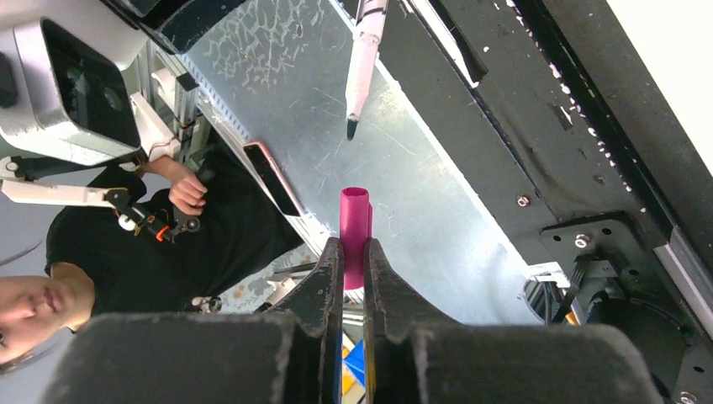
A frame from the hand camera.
(1) How far apart are the spot at column 212, row 103 and the spot at column 399, row 87 in real space, point to point? Tell me briefly.
Solution: My estimate is 43.9cm.
(2) How much farther away does the spot at column 212, row 103 sit than the spot at column 399, row 87? Tell me briefly.
Solution: The spot at column 212, row 103 sits 31.4cm further back.
(3) What distance is the spot at column 139, row 103 from the camera at? Tell me briefly.
Solution: About 83.2cm from the camera.
